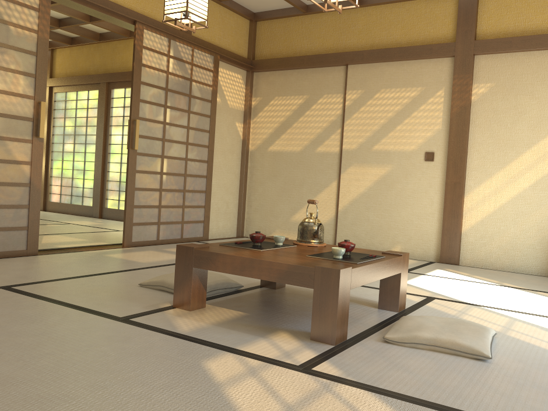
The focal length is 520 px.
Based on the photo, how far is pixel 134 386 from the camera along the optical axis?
1767 millimetres

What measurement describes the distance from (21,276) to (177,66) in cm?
304

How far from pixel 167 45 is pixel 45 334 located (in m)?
3.97

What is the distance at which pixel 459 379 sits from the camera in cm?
201

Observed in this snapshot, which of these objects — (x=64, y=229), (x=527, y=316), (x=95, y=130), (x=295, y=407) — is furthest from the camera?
(x=95, y=130)

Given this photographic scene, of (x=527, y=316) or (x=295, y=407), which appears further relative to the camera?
(x=527, y=316)

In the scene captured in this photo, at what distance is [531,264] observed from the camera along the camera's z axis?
5126 mm

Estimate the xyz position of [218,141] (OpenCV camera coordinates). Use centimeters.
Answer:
(-70, -81, 652)

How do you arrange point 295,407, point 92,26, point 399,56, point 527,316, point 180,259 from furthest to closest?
point 92,26
point 399,56
point 527,316
point 180,259
point 295,407

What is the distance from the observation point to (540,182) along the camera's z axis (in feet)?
16.7

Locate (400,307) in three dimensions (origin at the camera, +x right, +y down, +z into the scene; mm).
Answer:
(766, 616, 3119)

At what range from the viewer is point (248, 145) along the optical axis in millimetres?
6949

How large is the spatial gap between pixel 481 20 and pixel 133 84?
3.66 m

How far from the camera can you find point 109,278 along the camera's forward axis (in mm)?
3589

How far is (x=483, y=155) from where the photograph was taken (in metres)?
5.37

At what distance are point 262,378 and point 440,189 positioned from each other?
13.9 ft

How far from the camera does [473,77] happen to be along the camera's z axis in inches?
214

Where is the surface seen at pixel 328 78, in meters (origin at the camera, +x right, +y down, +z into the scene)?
(0.67, -1.57, 6.37)

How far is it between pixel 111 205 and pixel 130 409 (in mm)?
7255

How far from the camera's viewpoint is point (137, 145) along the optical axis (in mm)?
5212

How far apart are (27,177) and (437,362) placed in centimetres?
357

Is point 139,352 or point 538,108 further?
point 538,108

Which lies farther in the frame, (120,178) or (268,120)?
(120,178)
